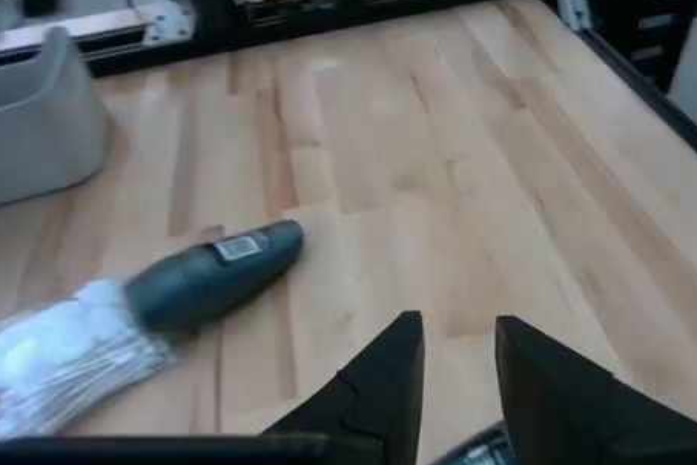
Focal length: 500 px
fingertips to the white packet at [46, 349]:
28 cm
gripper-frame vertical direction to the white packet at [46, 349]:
down
